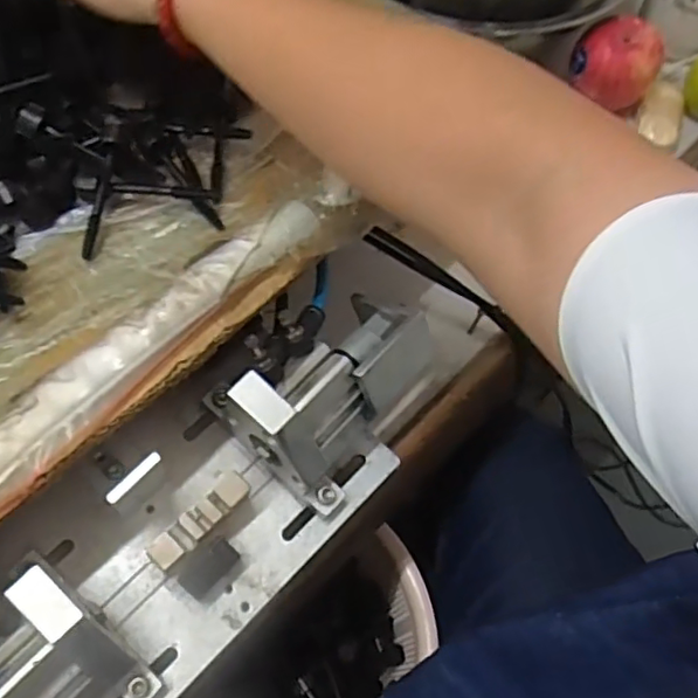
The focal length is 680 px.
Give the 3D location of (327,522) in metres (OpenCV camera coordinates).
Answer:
(-0.014, 0.111, 0.424)

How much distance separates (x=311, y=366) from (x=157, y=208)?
0.135 metres

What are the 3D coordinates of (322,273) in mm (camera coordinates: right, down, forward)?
(-19, -46, 440)

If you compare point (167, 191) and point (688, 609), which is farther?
point (167, 191)

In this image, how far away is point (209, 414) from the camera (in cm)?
43.3

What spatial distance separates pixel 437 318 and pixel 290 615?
278 millimetres

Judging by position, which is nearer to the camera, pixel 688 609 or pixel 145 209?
pixel 688 609

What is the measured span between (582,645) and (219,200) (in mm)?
317

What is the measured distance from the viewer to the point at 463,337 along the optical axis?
0.534 metres

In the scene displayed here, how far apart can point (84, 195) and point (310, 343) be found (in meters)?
0.161

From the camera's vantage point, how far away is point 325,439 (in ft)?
1.319

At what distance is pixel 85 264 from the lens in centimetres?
39.1

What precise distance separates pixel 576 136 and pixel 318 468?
22.0 cm

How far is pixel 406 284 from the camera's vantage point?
1.784 ft

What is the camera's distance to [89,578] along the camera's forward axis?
1.251ft

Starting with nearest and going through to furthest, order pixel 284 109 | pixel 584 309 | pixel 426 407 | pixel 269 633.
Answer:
pixel 584 309
pixel 284 109
pixel 426 407
pixel 269 633

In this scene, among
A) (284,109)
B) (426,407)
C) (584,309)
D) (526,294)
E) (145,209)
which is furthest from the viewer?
(426,407)

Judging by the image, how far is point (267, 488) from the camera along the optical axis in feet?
1.399

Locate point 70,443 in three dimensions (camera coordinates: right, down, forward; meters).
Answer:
(-0.133, 0.046, 0.313)

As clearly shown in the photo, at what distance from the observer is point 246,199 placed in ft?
1.396

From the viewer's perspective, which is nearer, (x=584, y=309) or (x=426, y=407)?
(x=584, y=309)

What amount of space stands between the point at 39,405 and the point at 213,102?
0.234m

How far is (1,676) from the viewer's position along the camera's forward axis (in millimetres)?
301
